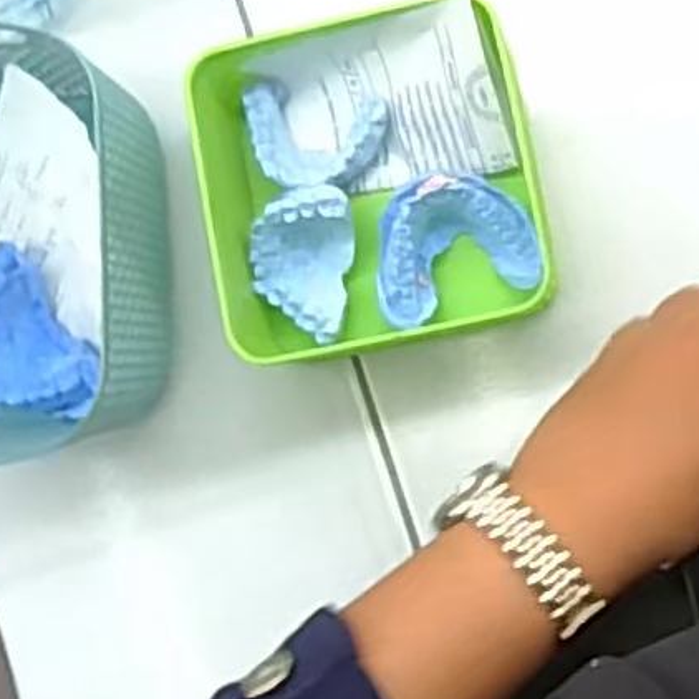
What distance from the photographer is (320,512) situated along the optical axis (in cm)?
50.6

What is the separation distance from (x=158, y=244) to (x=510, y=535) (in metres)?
0.217

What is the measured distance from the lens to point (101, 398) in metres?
0.433

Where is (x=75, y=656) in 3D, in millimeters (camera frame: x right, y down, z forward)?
(-120, 135, 524)

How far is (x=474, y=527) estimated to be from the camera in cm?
34.9

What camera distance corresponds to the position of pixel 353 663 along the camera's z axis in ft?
1.099

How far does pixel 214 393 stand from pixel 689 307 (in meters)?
0.222

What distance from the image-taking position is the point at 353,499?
50.1 centimetres

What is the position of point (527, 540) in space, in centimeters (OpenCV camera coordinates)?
(5.5, 5.9, 34.1)

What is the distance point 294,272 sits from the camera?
0.470 m

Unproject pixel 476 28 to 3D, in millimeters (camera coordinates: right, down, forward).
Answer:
(49, -126, 418)

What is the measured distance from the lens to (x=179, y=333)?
50.4 cm

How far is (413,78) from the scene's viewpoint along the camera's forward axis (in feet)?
1.466

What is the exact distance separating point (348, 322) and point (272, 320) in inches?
1.42

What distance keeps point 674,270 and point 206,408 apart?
0.219 meters

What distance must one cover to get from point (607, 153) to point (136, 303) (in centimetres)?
21.0

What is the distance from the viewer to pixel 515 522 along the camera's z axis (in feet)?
1.132

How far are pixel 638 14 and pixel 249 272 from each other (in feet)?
0.683
